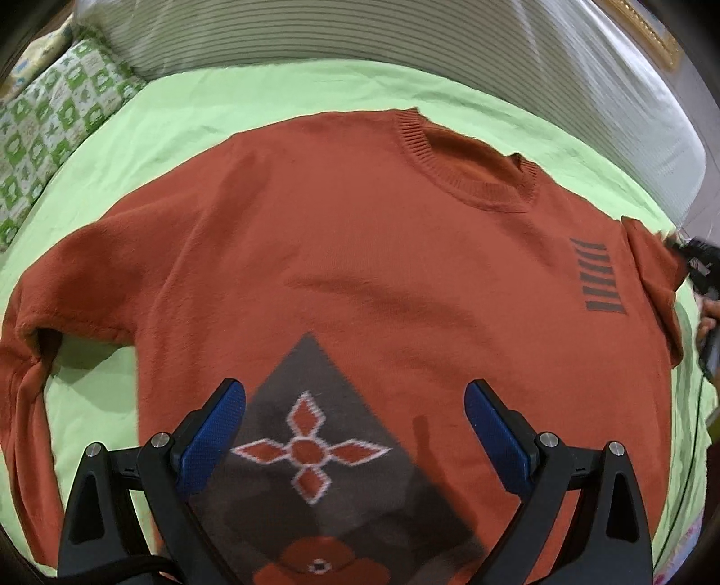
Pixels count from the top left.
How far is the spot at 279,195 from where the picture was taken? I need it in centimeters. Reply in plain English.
The range from the camera to the spot at 279,195 is 17.9 cm.
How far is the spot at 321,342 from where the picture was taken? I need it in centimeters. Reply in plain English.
The range from the camera to the spot at 321,342 is 14.9 cm.
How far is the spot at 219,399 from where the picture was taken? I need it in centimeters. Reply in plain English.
The range from the camera to the spot at 219,399 is 9.0 cm.
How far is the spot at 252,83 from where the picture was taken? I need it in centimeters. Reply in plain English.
The range from the camera to the spot at 252,83 is 23.1 cm.
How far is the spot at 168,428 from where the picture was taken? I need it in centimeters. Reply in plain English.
The range from the camera to the spot at 168,428 is 11.5 cm.
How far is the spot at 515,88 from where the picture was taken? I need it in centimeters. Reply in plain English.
The range from the camera to the spot at 515,88 is 26.0 cm.
